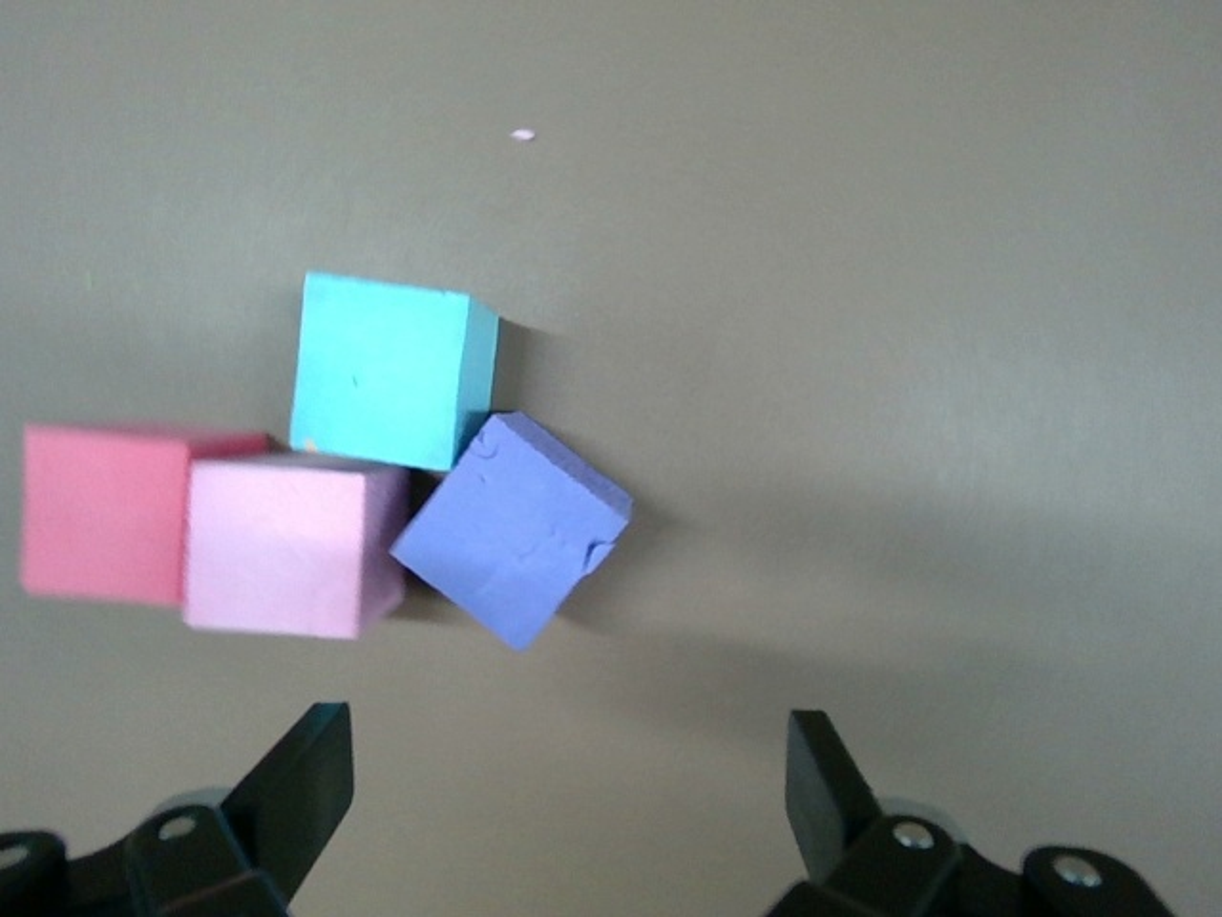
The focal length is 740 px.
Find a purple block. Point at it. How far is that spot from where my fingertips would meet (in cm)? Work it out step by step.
Where the fingertips would meet: pixel (570, 746), depth ≈ 16.4 cm
Purple block: pixel (512, 530), depth ≈ 26.2 cm
Forward = object depth - fingertip depth = 26.2 - 16.4 = 9.8 cm
Right of the fingertips ≈ -2.6 cm
Down from the fingertips ≈ -4.0 cm
Distance = sqrt(forward^2 + right^2 + down^2) = sqrt(9.8^2 + (-2.6)^2 + (-4.0)^2) = 10.9 cm
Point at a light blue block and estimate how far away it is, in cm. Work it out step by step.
Pixel: (392, 369)
Opposite edges: (382, 460), (406, 286)
Size in the image = sqrt((406 - 382)^2 + (460 - 286)^2) = 176 px
Actual size ≈ 6.1 cm
Distance = focal length * actual size / size in the image = 740 * 6.1 / 176 = 25.6 cm
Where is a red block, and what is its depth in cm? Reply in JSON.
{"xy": [105, 512], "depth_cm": 26.3}
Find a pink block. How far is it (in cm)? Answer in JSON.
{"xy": [287, 545], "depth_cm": 26.3}
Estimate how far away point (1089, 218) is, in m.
0.303
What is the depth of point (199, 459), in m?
0.268
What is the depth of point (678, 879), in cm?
33.2
